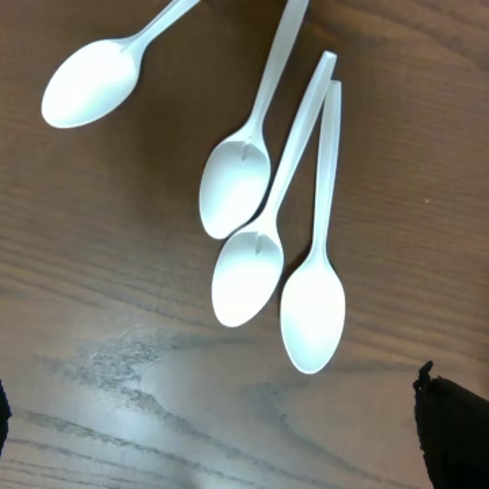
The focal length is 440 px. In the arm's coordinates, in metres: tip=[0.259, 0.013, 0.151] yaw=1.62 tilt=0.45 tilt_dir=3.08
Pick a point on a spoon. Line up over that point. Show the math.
Spoon: pixel (250, 262)
Going straight down, the gripper lands at: (189, 299)
Gap right in the picture ≈ 0.035 m
Gap up in the picture ≈ 0.022 m
Picture right, in the arm's axes = (cos(yaw), sin(yaw)) = (cos(1.62), sin(1.62)) = (-0.049, 0.999)
Picture up, in the arm's axes = (-sin(yaw), cos(yaw)) = (-0.999, -0.049)
Move = gap right · picture right + gap up · picture up = 0.035 · (-0.049, 0.999) + 0.022 · (-0.999, -0.049) = (-0.024, 0.034) m
Target = tip + move = (0.259, 0.013) + (-0.024, 0.034) = (0.235, 0.047) m
Length of the move = √((-0.024)² + 0.034²) = 0.042 m
Lined up already (within 0.02 m)? 0.042 ≥ 0.02, so no
